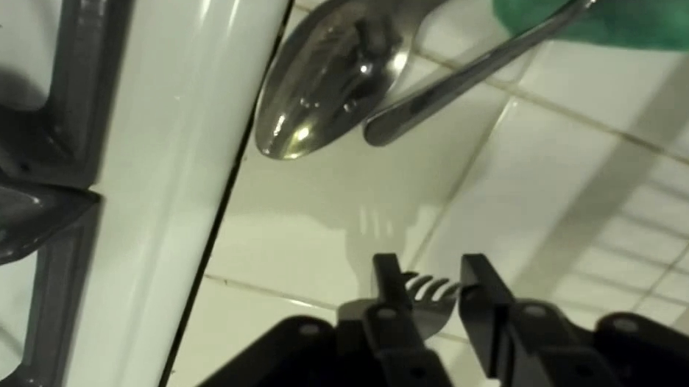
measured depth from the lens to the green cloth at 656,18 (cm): 17
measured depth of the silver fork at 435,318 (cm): 18
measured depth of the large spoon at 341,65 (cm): 16
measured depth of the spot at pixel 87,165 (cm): 19
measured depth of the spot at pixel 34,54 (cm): 20
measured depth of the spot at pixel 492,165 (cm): 20
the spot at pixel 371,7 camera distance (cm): 16
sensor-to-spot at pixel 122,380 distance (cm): 25
